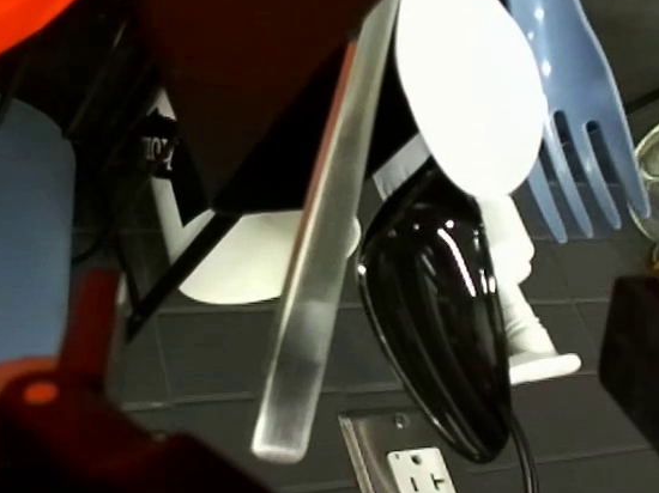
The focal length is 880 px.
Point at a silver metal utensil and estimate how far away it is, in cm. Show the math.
Pixel: (313, 285)
Opposite edges: (276, 462), (369, 14)
Apparent size = √((369 - 276)² + (462 - 14)²) = 458 px
Real size ≈ 9.6 cm
Distance from the camera = focal length × real size / apparent size = 880 × 9.6 / 458 = 18.4 cm
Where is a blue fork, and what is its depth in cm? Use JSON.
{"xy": [542, 1], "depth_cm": 20.0}
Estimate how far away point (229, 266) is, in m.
0.401
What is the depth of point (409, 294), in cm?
22.0
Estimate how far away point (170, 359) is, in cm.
41.6
